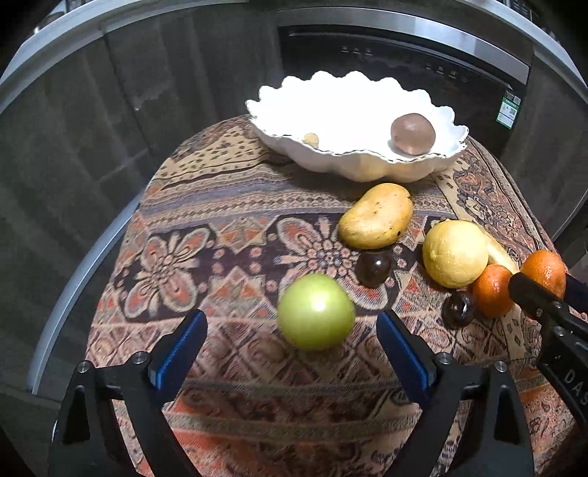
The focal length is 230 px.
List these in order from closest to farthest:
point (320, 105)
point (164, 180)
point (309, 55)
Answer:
point (164, 180) → point (320, 105) → point (309, 55)

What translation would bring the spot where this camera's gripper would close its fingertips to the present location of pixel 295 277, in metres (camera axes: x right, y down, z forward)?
(0.004, -0.012, 0.047)

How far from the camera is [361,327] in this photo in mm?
150

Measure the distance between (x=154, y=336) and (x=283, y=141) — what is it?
0.201 meters

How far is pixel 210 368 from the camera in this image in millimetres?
139

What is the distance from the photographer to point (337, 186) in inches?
9.18

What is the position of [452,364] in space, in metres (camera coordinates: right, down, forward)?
(0.059, 0.042, 0.059)

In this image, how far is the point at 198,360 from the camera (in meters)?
0.143

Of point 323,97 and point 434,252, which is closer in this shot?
point 434,252

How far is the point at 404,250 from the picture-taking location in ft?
0.600

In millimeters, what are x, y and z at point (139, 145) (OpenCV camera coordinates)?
(-268, -183, 302)

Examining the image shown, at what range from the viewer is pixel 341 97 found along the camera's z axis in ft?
1.021

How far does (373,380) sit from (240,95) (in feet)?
1.951

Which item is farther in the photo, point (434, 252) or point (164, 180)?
point (164, 180)

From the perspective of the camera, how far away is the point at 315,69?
16.88 inches

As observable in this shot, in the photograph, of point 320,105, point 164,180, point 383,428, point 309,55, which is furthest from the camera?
point 309,55

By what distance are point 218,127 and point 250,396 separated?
395mm

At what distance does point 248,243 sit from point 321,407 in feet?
0.477

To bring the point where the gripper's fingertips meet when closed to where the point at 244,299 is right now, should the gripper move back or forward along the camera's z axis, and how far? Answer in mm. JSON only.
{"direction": "forward", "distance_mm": 38}

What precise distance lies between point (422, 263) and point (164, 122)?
17.97 inches

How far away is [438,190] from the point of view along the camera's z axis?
0.221m

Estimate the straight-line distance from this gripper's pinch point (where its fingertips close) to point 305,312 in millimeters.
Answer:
11

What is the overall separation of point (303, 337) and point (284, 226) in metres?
0.110

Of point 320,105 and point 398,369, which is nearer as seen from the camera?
point 398,369

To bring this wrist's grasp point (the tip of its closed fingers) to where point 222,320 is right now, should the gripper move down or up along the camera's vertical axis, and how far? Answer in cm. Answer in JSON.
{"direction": "down", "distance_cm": 1.9}

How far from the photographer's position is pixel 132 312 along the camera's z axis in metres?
0.165

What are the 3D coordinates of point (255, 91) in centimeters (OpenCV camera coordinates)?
(-9.3, -41.5, 48.4)
